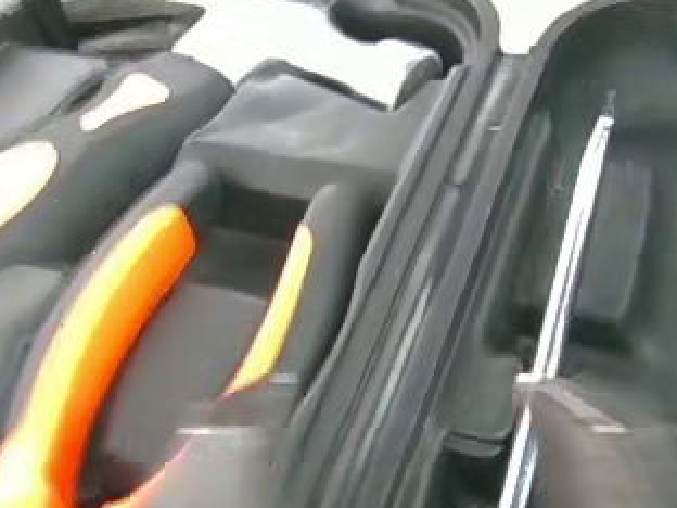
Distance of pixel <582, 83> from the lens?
Estimated at 20.6 centimetres.
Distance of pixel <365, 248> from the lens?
Estimated at 17.1 centimetres.
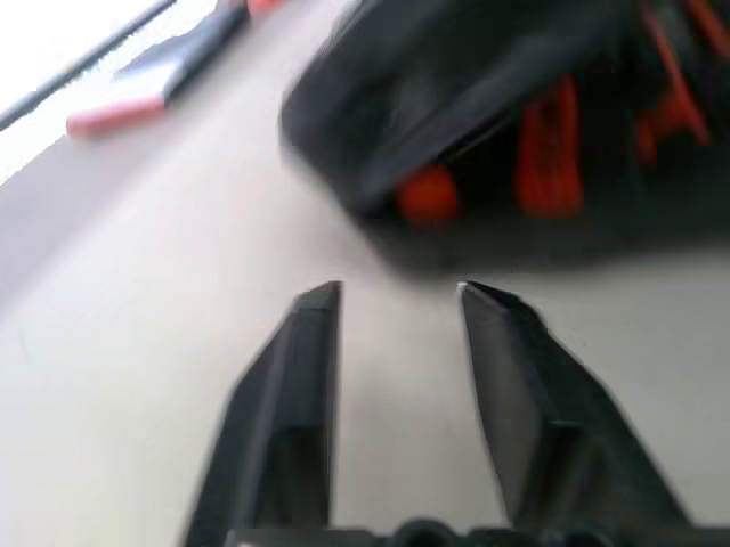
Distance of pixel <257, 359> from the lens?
Estimated at 7.5 centimetres.
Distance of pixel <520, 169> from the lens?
Estimated at 13.8 centimetres.
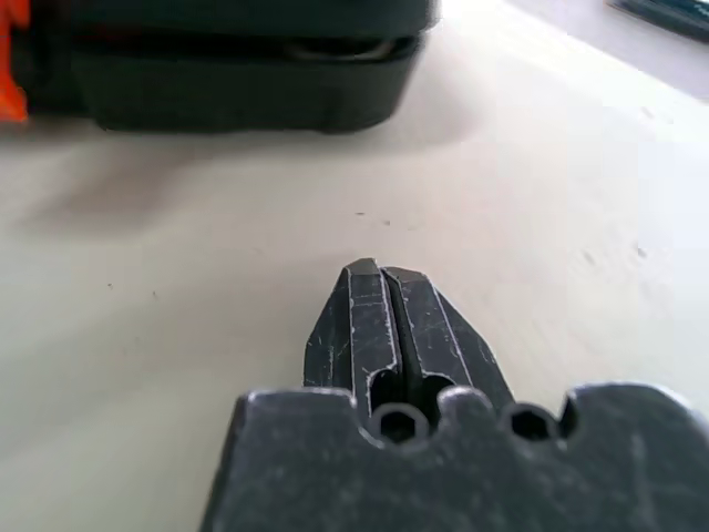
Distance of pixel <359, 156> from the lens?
Estimated at 14.8 centimetres.
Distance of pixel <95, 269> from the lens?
Estimated at 10.4 centimetres.
